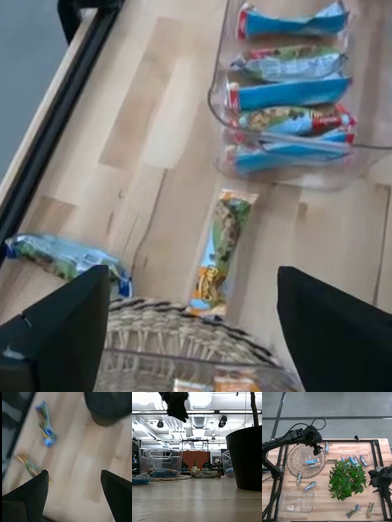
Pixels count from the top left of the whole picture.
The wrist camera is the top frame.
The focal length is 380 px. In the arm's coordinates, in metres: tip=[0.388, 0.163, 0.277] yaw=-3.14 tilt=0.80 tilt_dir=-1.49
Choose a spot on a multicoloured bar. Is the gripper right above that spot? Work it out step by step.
Multicoloured bar: at (223, 254)
Spot straight below the gripper: (194, 362)
Gap right in the image ≈ 0.029 m
Gap up in the image ≈ 0.092 m
Image right, in the arm's axes = (cos(yaw), sin(yaw)) = (cos(-3.14), sin(-3.14)) = (-1.000, -0.002)
Image up, in the arm's axes = (-sin(yaw), cos(yaw)) = (0.002, -1.000)
Move = gap right · image right + gap up · image up = 0.029 · (-1.000, -0.002) + 0.092 · (0.002, -1.000) = (-0.029, -0.092) m
Target = tip + move = (0.388, 0.163) + (-0.029, -0.092) = (0.359, 0.071) m
Length of the move = √((-0.029)² + (-0.092)²) = 0.096 m
Lined up (within 0.02 m)? 0.096 ≥ 0.02, so no
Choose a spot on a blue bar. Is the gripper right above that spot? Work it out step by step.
Blue bar: at (67, 254)
Spot straight below the gripper: (194, 362)
Gap right in the image ≈ -0.118 m
Gap up in the image ≈ 0.096 m
Image right, in the arm's axes = (cos(yaw), sin(yaw)) = (cos(-3.14), sin(-3.14)) = (-1.000, -0.002)
Image up, in the arm's axes = (-sin(yaw), cos(yaw)) = (0.002, -1.000)
Move = gap right · image right + gap up · image up = -0.118 · (-1.000, -0.002) + 0.096 · (0.002, -1.000) = (0.118, -0.096) m
Target = tip + move = (0.388, 0.163) + (0.118, -0.096) = (0.506, 0.067) m
Length of the move = √(0.118² + (-0.096)²) = 0.152 m
Lined up (within 0.02 m)? 0.152 ≥ 0.02, so no
